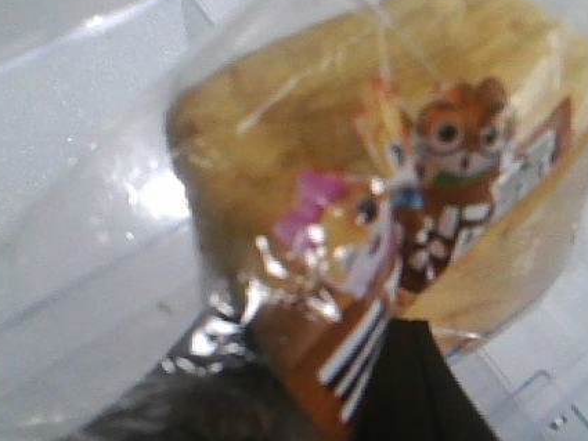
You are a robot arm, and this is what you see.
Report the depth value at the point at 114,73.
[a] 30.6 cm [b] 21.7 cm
[a] 30.6 cm
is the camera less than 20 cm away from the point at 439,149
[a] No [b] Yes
[b] Yes
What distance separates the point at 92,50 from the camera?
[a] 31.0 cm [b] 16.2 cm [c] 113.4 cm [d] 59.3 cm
[a] 31.0 cm
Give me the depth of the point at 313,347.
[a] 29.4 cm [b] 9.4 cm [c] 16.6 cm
[b] 9.4 cm
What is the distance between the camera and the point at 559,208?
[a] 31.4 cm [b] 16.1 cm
[b] 16.1 cm
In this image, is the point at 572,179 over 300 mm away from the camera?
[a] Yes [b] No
[b] No
